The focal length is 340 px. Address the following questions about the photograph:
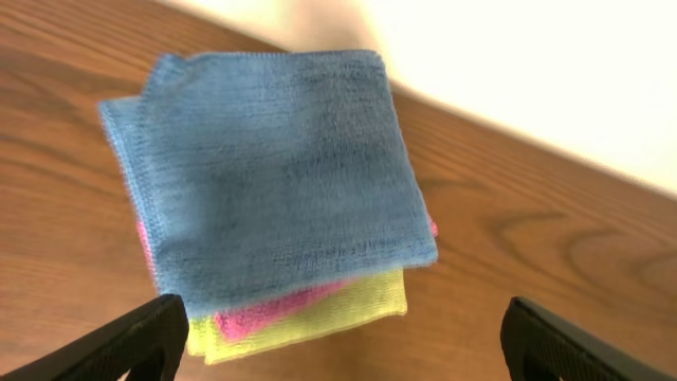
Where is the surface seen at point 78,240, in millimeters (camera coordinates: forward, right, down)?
(228, -176, 33)

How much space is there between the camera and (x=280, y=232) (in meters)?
0.18

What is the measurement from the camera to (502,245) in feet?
1.11

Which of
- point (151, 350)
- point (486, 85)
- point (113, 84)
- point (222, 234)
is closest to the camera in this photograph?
point (151, 350)

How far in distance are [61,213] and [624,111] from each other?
503mm

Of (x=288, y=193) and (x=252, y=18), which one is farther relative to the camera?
(x=252, y=18)

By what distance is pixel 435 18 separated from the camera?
288 millimetres

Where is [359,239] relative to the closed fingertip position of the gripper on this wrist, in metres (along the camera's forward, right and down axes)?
(0.095, 0.011, -0.007)

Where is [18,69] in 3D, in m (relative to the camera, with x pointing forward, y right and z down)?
(0.236, -0.224, -0.084)

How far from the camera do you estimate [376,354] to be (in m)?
0.28

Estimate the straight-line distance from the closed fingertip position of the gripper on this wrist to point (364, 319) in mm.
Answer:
155

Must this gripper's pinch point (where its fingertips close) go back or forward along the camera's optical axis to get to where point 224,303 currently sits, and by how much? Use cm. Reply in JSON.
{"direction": "forward", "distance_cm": 7.2}

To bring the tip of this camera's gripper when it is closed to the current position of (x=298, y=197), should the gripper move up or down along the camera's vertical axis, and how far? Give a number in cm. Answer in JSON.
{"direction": "up", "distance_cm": 3.0}

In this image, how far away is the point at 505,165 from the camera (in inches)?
14.18

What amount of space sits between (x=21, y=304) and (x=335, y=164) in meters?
0.21

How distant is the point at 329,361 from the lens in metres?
0.26

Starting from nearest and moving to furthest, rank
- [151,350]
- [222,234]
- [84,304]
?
[151,350] → [222,234] → [84,304]

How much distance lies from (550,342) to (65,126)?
0.30m

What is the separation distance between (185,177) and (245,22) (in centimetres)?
18.7

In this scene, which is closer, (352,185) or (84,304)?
(352,185)

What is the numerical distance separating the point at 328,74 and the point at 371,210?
89mm

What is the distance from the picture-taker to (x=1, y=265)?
0.21m

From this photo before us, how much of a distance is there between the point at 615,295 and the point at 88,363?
0.47 metres

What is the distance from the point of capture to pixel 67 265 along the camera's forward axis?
223 mm

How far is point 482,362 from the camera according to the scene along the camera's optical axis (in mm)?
306

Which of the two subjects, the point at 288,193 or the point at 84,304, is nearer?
the point at 288,193

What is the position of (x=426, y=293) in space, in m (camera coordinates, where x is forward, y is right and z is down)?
(0.302, 0.076, 0.090)
